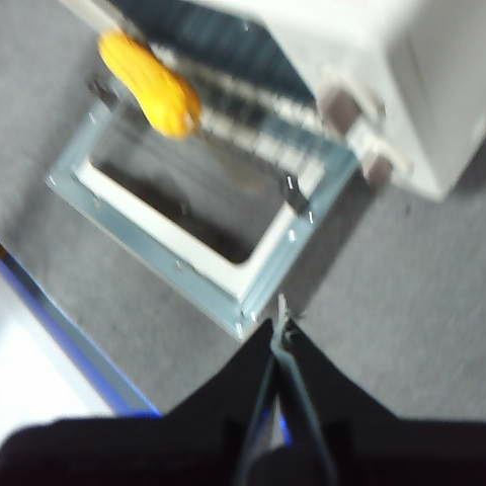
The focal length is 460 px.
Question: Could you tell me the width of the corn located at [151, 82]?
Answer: Approximately 1.4 inches.

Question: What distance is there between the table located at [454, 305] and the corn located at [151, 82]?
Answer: 10.4 inches

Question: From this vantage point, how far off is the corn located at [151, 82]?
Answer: Around 12.9 inches.

